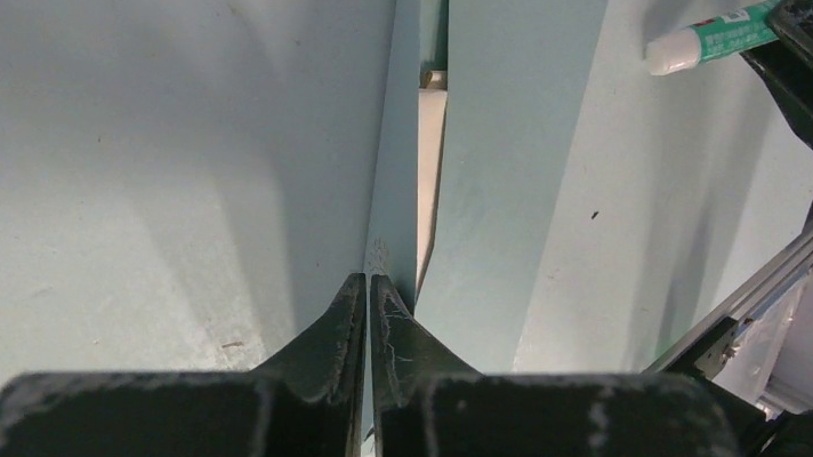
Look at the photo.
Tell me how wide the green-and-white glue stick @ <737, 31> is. Roughly 0.019 meters
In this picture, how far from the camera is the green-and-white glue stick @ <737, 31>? Roughly 0.225 meters
